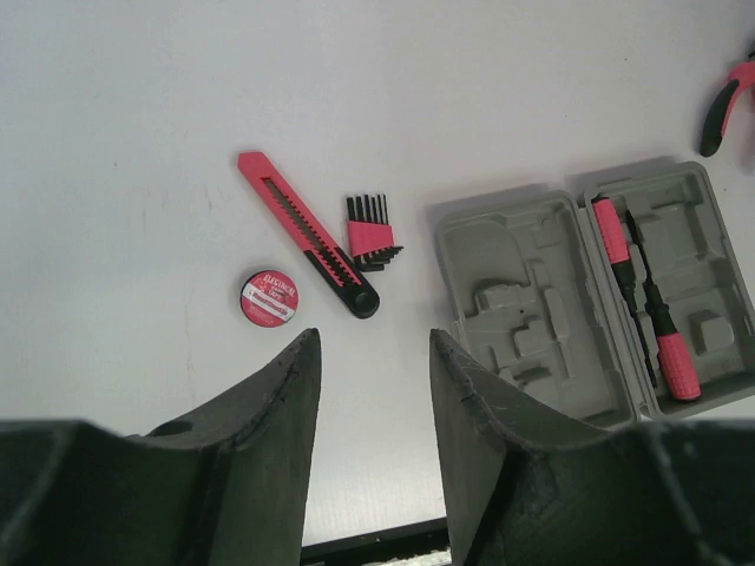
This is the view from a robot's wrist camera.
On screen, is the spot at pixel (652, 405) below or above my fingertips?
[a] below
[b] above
a
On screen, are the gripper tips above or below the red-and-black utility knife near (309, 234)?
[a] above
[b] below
b
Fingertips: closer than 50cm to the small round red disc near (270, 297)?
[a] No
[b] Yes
b
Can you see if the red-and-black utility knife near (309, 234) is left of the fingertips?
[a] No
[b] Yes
b
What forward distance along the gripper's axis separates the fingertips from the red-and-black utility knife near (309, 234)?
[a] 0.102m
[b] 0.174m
b
